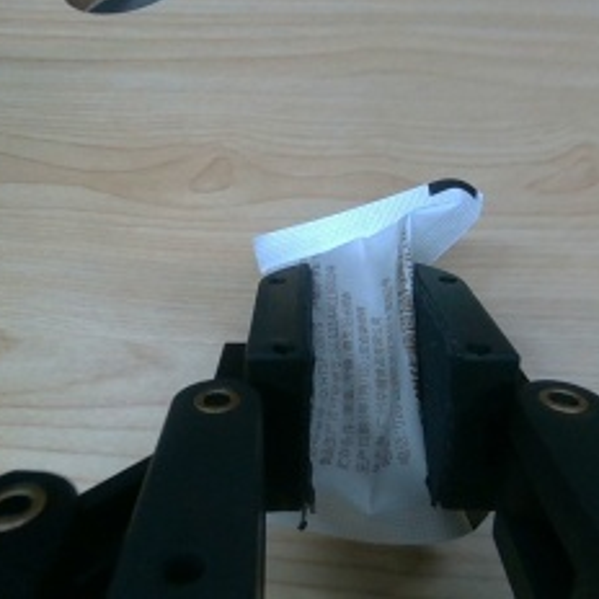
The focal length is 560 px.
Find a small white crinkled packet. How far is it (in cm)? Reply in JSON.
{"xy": [360, 246], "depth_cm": 9.4}
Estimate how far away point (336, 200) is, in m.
0.15
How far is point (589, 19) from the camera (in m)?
0.19
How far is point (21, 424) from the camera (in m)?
0.12
